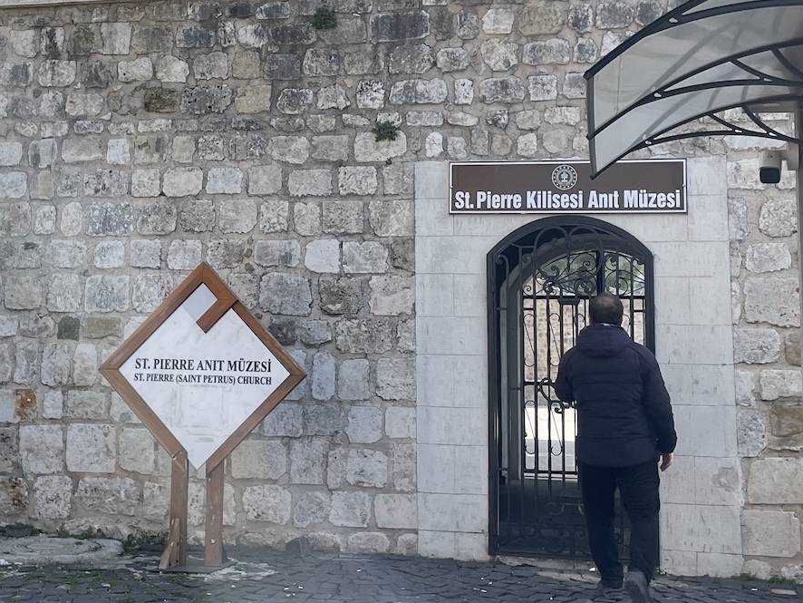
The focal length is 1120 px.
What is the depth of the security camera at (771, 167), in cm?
541.0
